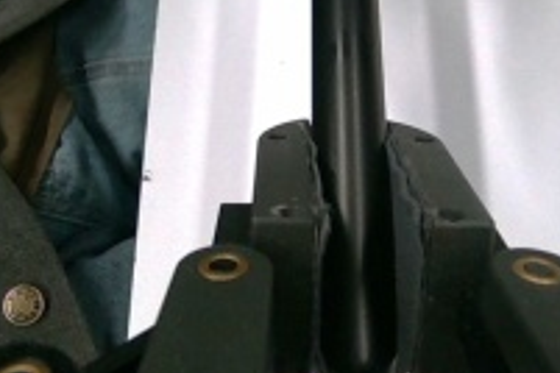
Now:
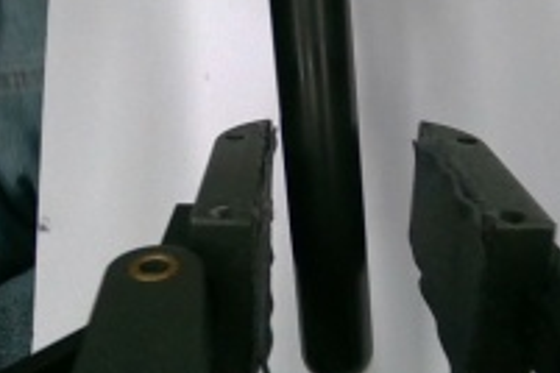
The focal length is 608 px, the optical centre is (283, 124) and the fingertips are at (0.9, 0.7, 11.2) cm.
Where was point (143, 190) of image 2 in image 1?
[227, 153]
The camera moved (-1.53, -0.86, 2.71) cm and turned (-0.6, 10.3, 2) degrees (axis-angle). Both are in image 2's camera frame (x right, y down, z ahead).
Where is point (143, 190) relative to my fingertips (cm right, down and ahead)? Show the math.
Same point in image 1: (227, 153)
Lens distortion: small
Without the rotation = (227, 153) rotated by (0.6, -10.3, -2) degrees = (115, 151)
Disparity in y = 151 − 190 = -39 px
Pixels from centre = 151 − 124 = 27 px
Depth = (focal length × move down − pixels from centre × move ahead) / disparity = (608 × (-0.86) − 27 × 2.71) / (-39) = (-522.88 − 73.17) / (-39) = -596.05 / (-39) = 15.3 cm
Right of the camera = (x − centre x) × depth / focal length = (143 − 283) × 15.3 / 608 = -3.5 cm
Down from the camera = (y − centre y) × depth / focal length = (190 − 124) × 15.3 / 608 = 1.7 cm
From the fingertips = (right, down, depth) − fingertips = (-3.5, 1.7, 15.3) − (0.9, 0.7, 11.2) = (-4.4, 1.0, 4.1) cm
If I closed now, would that point be between the fingertips? no
